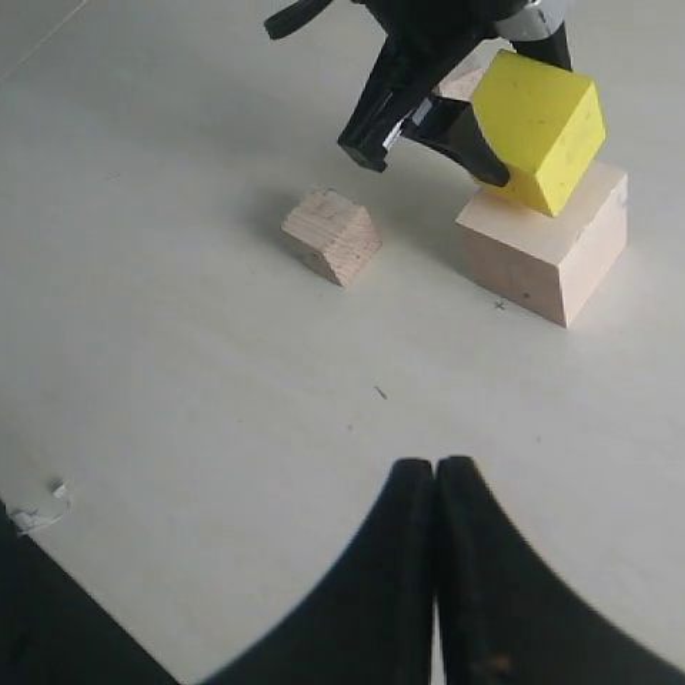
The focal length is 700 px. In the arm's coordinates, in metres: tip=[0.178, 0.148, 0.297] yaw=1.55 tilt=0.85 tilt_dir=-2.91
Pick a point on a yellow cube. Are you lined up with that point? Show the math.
Yellow cube: pixel (537, 110)
Spot straight below the gripper: (566, 619)
Error right in the picture: about 0.013 m (measured in the arm's xy plane; from this camera angle, the point appears left of the landing spot)
Error up in the picture: about 0.244 m
Picture right, in the arm's axes = (cos(yaw), sin(yaw)) = (cos(1.55), sin(1.55)) = (0.021, 1.000)
Picture up, in the arm's axes = (-sin(yaw), cos(yaw)) = (-1.000, 0.021)
Move = error right * picture right + error up * picture up = 0.013 * (0.021, 1.000) + 0.244 * (-1.000, 0.021) = (-0.244, 0.018) m
New position = tip + move = (0.178, 0.148) + (-0.244, 0.018) = (-0.066, 0.166) m
Distance to move = sqrt((-0.244)^2 + 0.018^2) = 0.245 m
Lined up (within 0.02 m)? 0.245 >= 0.02, so no
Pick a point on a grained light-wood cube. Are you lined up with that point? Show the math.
Grained light-wood cube: pixel (331, 234)
Spot straight below the gripper: (566, 619)
Error right in the picture: about -0.147 m
Error up in the picture: about 0.258 m
Picture right, in the arm's axes = (cos(yaw), sin(yaw)) = (cos(1.55), sin(1.55)) = (0.021, 1.000)
Picture up, in the arm's axes = (-sin(yaw), cos(yaw)) = (-1.000, 0.021)
Move = error right * picture right + error up * picture up = -0.147 * (0.021, 1.000) + 0.258 * (-1.000, 0.021) = (-0.261, -0.142) m
New position = tip + move = (0.178, 0.148) + (-0.261, -0.142) = (-0.083, 0.006) m
Distance to move = sqrt((-0.261)^2 + (-0.142)^2) = 0.297 m
Lined up (within 0.02 m)? 0.297 >= 0.02, so no
